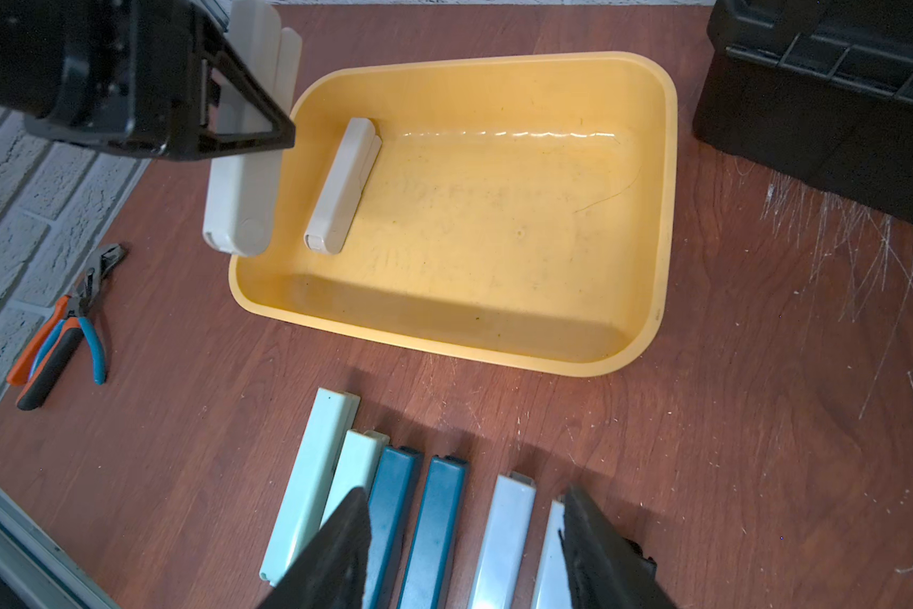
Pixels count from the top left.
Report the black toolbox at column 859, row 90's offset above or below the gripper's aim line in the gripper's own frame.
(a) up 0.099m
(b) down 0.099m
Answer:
a
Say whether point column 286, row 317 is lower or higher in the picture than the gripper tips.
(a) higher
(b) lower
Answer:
a
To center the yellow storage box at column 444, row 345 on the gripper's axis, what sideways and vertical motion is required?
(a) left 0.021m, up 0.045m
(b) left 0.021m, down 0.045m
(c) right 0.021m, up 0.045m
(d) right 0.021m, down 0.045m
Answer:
b
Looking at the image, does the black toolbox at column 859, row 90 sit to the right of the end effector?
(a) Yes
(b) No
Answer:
a
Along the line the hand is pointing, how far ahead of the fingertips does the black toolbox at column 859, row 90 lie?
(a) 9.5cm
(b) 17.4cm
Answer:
b
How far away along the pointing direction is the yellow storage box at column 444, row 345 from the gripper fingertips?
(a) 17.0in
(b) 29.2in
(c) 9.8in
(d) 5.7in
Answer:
d
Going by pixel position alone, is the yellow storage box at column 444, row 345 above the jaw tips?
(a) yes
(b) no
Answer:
a
